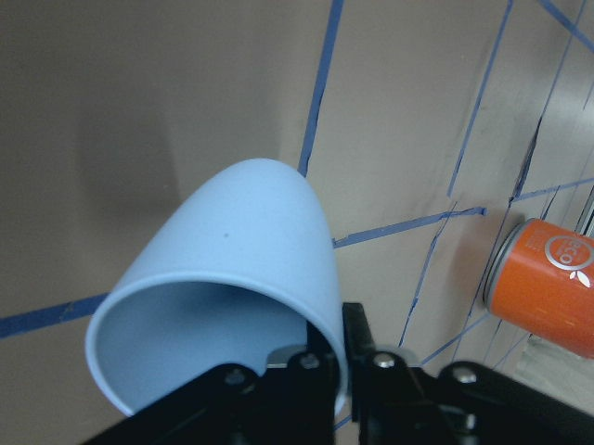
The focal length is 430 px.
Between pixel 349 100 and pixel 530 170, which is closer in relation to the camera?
pixel 349 100

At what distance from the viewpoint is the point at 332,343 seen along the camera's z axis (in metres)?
0.125

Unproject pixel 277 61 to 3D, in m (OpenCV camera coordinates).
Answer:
(-0.015, -0.088, 0.239)

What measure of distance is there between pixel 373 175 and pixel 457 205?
0.186 metres

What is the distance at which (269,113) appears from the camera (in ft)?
0.819

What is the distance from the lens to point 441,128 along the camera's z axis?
0.400 meters

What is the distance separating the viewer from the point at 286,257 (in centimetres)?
13.5

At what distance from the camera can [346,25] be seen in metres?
0.266

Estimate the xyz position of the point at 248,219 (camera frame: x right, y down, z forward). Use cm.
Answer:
(-1.9, -0.1, 14.5)

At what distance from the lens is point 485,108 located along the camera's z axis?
0.452 meters

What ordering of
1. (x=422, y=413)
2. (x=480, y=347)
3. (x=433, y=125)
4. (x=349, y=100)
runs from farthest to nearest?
(x=480, y=347)
(x=433, y=125)
(x=349, y=100)
(x=422, y=413)

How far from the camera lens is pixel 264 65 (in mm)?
234

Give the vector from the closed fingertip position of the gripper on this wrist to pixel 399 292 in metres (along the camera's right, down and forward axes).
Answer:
(0.091, 0.039, 0.311)

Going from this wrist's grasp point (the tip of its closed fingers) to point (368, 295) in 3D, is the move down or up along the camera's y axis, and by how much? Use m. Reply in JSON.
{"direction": "down", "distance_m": 0.034}

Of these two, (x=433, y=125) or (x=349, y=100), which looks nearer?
(x=349, y=100)

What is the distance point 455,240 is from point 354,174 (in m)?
0.255

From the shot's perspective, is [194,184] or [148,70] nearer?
[148,70]

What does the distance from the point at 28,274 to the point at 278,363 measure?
0.453 feet

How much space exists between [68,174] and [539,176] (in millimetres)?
692

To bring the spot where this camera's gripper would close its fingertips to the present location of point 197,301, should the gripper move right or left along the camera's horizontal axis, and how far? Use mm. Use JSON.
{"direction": "left", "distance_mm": 58}

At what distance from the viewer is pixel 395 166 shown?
0.368 meters

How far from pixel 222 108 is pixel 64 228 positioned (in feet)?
0.313

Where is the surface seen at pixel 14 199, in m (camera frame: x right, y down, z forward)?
(-0.117, -0.009, 0.174)

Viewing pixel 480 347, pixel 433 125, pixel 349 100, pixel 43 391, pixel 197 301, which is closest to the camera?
pixel 197 301

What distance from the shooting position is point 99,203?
19.9 cm

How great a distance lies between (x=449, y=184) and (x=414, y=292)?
5.18 inches

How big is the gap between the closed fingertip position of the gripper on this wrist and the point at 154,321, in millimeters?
67
